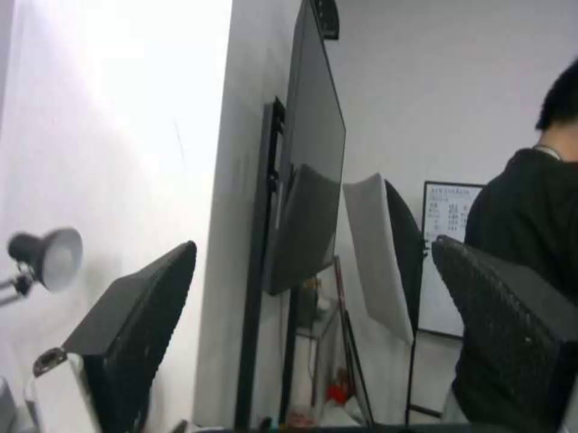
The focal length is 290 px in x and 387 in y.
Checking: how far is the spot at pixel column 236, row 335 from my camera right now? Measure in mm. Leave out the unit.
987

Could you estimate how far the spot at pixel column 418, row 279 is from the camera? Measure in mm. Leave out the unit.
1762

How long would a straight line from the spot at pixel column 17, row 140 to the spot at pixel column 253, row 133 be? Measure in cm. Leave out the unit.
83.4

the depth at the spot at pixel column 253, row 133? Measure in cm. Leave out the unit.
100.8

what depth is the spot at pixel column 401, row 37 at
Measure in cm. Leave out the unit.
308.8

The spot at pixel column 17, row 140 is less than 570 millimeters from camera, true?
no

